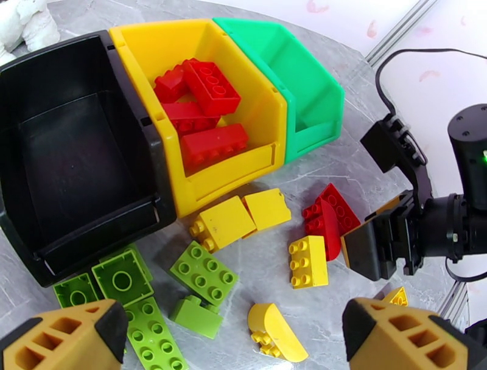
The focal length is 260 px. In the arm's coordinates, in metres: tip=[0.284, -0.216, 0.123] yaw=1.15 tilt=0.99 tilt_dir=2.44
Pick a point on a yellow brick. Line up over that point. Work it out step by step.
Yellow brick: pixel (307, 251)
Going straight down, the gripper lands at: (189, 310)
Offset right in the image ≈ 0.108 m
Offset up in the image ≈ 0.053 m
Image right, in the arm's axes = (cos(yaw), sin(yaw)) = (cos(1.15), sin(1.15)) = (0.408, 0.913)
Image up, in the arm's axes = (-sin(yaw), cos(yaw)) = (-0.913, 0.408)
Move = offset right × image right + offset up × image up = 0.108 × (0.408, 0.913) + 0.053 × (-0.913, 0.408) = (-0.004, 0.120) m
Goal = tip + move = (0.284, -0.216) + (-0.004, 0.120) = (0.280, -0.096) m
Distance to move = √((-0.004)² + 0.120²) = 0.120 m
Lined up to begin with (within 0.02 m)? 0.120 ≥ 0.02, so no
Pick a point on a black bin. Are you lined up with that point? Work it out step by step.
Black bin: pixel (85, 180)
Going straight down, the gripper lands at: (189, 310)
Offset right in the image ≈ -0.095 m
Offset up in the image ≈ 0.098 m
Image right, in the arm's axes = (cos(yaw), sin(yaw)) = (cos(1.15), sin(1.15)) = (0.408, 0.913)
Image up, in the arm's axes = (-sin(yaw), cos(yaw)) = (-0.913, 0.408)
Move = offset right × image right + offset up × image up = -0.095 × (0.408, 0.913) + 0.098 × (-0.913, 0.408) = (-0.128, -0.047) m
Goal = tip + move = (0.284, -0.216) + (-0.128, -0.047) = (0.156, -0.263) m
Distance to move = √((-0.128)² + (-0.047)²) = 0.136 m
Lined up (within 0.02 m)? 0.136 ≥ 0.02, so no
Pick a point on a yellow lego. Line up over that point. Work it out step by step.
Yellow lego: pixel (220, 225)
Going straight down, the gripper lands at: (189, 310)
Offset right in the image ≈ 0.022 m
Offset up in the image ≈ 0.067 m
Image right, in the arm's axes = (cos(yaw), sin(yaw)) = (cos(1.15), sin(1.15)) = (0.408, 0.913)
Image up, in the arm's axes = (-sin(yaw), cos(yaw)) = (-0.913, 0.408)
Move = offset right × image right + offset up × image up = 0.022 × (0.408, 0.913) + 0.067 × (-0.913, 0.408) = (-0.052, 0.047) m
Goal = tip + move = (0.284, -0.216) + (-0.052, 0.047) = (0.232, -0.169) m
Distance to move = √((-0.052)² + 0.047²) = 0.070 m
Lined up to begin with (within 0.02 m)? 0.070 ≥ 0.02, so no
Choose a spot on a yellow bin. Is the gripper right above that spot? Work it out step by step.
Yellow bin: pixel (151, 48)
Going straight down, the gripper lands at: (189, 310)
Offset right in the image ≈ -0.069 m
Offset up in the image ≈ 0.233 m
Image right, in the arm's axes = (cos(yaw), sin(yaw)) = (cos(1.15), sin(1.15)) = (0.408, 0.913)
Image up, in the arm's axes = (-sin(yaw), cos(yaw)) = (-0.913, 0.408)
Move = offset right × image right + offset up × image up = -0.069 × (0.408, 0.913) + 0.233 × (-0.913, 0.408) = (-0.241, 0.032) m
Goal = tip + move = (0.284, -0.216) + (-0.241, 0.032) = (0.043, -0.184) m
Distance to move = √((-0.241)² + 0.032²) = 0.243 m
Lined up (within 0.02 m)? 0.243 ≥ 0.02, so no
